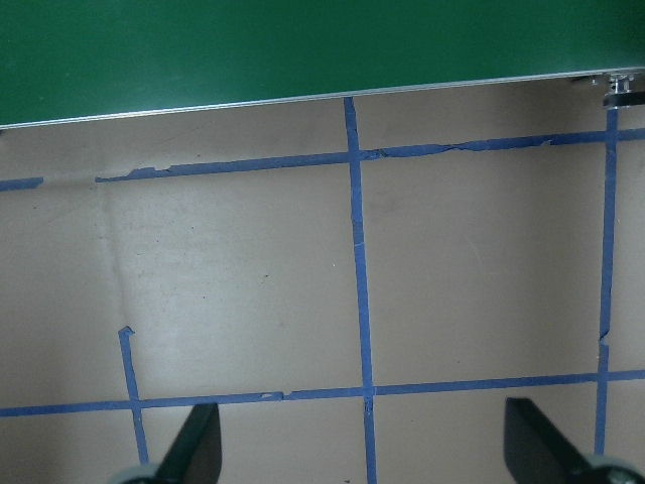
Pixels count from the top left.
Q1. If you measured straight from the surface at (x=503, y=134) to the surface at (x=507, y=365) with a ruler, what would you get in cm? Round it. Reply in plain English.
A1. roughly 23 centimeters

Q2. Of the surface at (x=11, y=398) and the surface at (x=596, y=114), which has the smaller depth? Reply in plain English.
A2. The surface at (x=596, y=114) is the nearer one.

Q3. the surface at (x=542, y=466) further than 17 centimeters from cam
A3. no

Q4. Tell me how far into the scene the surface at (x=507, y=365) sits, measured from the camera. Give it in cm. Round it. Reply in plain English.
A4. Looks like 48 centimeters.

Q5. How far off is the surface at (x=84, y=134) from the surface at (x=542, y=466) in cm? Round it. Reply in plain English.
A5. They're about 46 centimeters apart.

